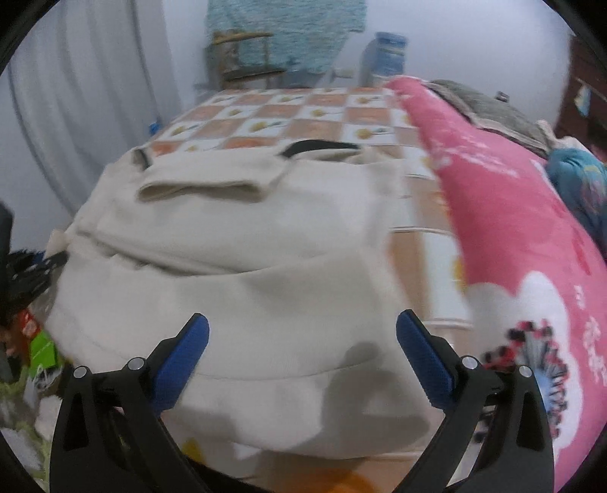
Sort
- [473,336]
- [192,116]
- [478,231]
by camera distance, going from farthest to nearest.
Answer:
[192,116] > [478,231] > [473,336]

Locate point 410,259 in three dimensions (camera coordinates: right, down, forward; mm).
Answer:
(96, 8, 188)

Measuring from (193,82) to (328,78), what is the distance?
115.4cm

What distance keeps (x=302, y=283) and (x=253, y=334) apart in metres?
0.053

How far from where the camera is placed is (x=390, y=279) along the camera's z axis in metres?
0.161

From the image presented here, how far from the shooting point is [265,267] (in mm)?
177

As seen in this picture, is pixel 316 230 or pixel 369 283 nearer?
pixel 369 283

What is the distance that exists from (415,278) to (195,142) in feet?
1.411

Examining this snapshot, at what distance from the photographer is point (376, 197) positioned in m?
0.231

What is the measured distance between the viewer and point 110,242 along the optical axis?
8.35 inches

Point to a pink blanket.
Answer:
[511,247]

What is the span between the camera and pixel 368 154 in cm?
28.3

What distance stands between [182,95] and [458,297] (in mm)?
2037

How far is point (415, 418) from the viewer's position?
0.109 meters

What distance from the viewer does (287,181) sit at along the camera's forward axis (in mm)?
248

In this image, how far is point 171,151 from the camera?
36.9 cm

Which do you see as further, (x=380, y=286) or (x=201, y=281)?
(x=201, y=281)

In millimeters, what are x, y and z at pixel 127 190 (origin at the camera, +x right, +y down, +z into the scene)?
(-257, -89, 267)
